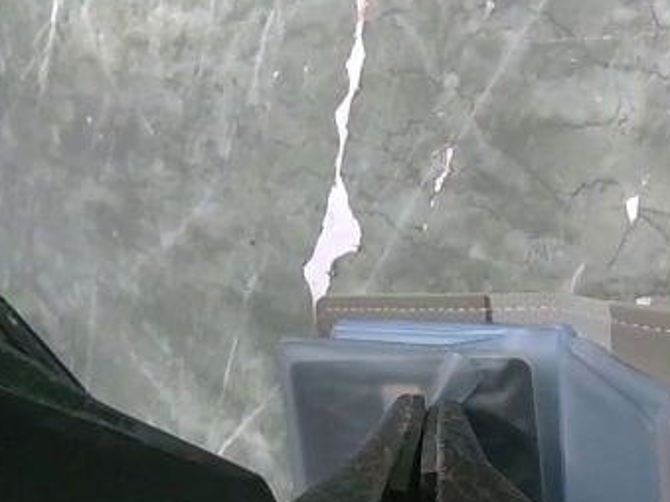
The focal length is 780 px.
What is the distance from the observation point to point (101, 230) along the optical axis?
1.060 ft

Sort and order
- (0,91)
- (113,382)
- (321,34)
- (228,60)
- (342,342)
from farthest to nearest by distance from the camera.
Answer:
1. (0,91)
2. (113,382)
3. (228,60)
4. (321,34)
5. (342,342)

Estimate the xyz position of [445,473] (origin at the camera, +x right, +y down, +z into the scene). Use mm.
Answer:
(14, 29, 99)

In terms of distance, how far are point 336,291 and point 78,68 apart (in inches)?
6.69

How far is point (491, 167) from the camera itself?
6.43 inches

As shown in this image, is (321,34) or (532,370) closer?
(532,370)

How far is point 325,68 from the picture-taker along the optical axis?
204mm

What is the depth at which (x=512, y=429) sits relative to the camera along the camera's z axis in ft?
0.46

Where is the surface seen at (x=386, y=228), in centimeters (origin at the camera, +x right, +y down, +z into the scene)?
(1.3, -0.5, 19.1)

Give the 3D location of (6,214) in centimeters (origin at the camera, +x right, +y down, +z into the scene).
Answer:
(-15.8, -1.7, 41.0)

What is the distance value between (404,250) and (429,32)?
0.05m

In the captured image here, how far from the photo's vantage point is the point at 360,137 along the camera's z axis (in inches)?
7.71

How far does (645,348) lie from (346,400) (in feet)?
0.22

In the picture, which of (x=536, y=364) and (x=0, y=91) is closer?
(x=536, y=364)

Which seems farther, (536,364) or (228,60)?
(228,60)

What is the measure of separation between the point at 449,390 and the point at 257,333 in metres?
0.10

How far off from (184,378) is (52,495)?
0.11 metres

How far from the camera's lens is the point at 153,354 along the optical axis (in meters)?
0.30

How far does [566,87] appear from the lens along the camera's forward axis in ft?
0.48

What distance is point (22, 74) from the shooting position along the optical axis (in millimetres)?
369

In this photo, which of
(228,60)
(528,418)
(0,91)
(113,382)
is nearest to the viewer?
(528,418)

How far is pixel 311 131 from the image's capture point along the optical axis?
0.21 metres

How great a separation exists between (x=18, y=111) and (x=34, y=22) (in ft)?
0.15
